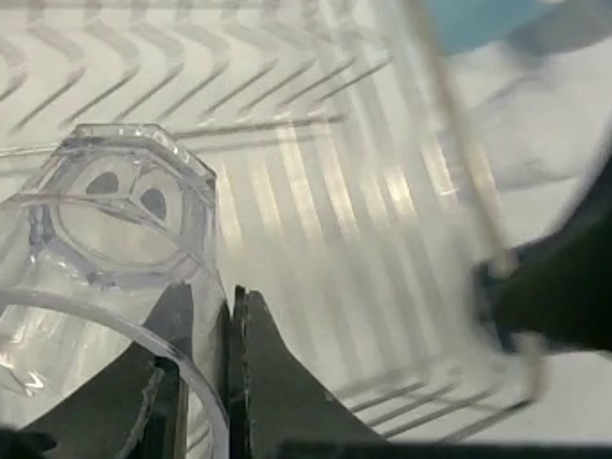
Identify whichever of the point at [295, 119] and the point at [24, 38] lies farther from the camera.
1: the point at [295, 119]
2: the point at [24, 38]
1
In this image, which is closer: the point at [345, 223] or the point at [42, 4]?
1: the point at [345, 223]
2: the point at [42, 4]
2
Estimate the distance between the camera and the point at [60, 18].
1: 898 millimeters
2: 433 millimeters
2
